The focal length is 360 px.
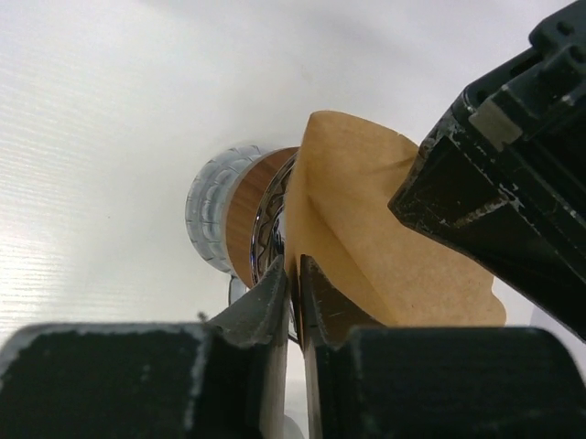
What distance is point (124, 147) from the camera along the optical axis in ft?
0.886

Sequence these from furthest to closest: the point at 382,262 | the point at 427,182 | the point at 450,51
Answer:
the point at 450,51, the point at 382,262, the point at 427,182

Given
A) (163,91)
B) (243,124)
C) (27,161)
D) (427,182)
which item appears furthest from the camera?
(243,124)

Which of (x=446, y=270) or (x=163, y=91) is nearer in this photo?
(x=446, y=270)

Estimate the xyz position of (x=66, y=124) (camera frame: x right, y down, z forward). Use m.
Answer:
(-0.160, -0.065, 0.252)

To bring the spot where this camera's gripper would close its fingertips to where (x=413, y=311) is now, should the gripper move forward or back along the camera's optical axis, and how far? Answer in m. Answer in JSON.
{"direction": "forward", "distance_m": 0.026}

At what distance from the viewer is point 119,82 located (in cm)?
26.3

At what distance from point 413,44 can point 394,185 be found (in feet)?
0.917

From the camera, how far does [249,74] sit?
30.4cm

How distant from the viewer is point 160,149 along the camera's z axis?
11.07 inches

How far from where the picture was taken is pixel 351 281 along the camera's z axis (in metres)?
0.165

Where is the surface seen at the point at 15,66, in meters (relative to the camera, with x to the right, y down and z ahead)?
(-0.184, -0.100, 0.237)

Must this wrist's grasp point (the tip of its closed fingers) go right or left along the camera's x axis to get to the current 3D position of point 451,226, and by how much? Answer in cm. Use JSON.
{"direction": "right", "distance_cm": 5.7}

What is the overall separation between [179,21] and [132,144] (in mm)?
101

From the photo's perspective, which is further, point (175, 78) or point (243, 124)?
point (243, 124)

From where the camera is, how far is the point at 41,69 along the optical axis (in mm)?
243

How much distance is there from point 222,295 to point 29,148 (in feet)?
0.592

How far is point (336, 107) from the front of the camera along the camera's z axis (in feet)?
1.127

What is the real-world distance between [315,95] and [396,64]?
4.06 inches

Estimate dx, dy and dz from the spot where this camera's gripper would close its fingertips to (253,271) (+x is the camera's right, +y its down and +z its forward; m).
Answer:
(-0.021, 0.012, 0.048)

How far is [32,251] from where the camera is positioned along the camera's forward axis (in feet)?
0.829

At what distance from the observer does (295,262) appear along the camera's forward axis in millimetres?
138

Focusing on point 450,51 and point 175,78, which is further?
point 450,51

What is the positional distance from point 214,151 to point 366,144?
175mm

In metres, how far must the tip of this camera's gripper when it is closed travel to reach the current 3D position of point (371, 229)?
0.045

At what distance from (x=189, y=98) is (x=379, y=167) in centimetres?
19.0

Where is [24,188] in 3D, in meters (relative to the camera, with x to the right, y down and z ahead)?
(-0.186, -0.020, 0.246)
